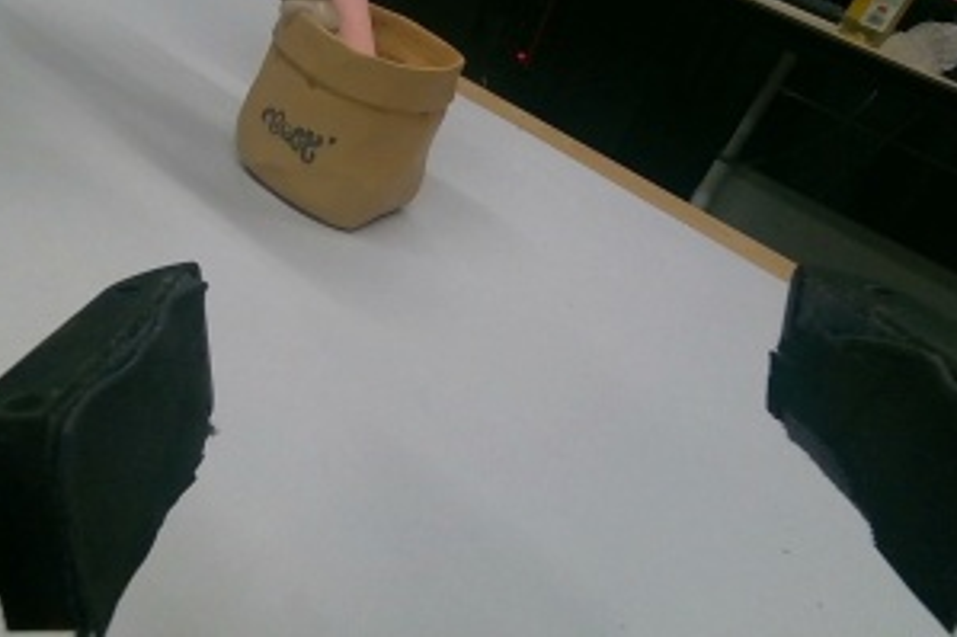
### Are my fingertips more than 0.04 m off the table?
Yes

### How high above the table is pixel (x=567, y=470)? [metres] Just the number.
0.000

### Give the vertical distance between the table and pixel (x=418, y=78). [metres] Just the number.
0.073

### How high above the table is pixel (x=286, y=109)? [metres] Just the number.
0.041

